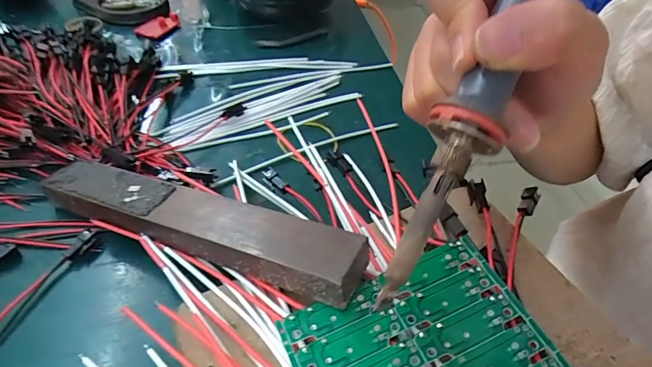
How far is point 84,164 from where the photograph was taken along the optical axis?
248mm

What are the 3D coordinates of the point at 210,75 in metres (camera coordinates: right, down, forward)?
(-0.095, -0.089, 0.349)

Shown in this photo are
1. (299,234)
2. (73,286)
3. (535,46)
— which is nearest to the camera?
(535,46)

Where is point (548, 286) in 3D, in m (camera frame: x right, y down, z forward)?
(0.104, 0.048, 0.200)

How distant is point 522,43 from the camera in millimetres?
138

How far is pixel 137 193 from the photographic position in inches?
8.60

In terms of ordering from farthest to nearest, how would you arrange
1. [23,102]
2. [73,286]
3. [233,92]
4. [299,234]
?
[233,92], [23,102], [73,286], [299,234]

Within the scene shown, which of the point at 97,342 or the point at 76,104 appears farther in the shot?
the point at 76,104

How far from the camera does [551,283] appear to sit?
201 mm

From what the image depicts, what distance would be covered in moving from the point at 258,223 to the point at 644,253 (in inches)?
8.61

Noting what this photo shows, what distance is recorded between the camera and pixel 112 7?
40.8 centimetres

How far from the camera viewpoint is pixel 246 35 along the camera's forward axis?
0.390 m

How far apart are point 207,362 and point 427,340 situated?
8.7 centimetres

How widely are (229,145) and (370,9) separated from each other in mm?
409

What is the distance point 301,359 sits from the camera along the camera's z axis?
160 millimetres

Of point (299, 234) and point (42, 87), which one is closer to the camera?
point (299, 234)

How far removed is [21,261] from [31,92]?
114mm

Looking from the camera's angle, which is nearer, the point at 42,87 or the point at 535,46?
the point at 535,46

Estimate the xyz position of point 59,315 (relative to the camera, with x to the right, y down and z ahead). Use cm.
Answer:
(-12.7, 6.3, 20.3)

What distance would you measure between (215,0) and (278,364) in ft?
1.279

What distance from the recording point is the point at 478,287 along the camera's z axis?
176mm

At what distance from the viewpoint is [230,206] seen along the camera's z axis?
203mm

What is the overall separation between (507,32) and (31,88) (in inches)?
11.25
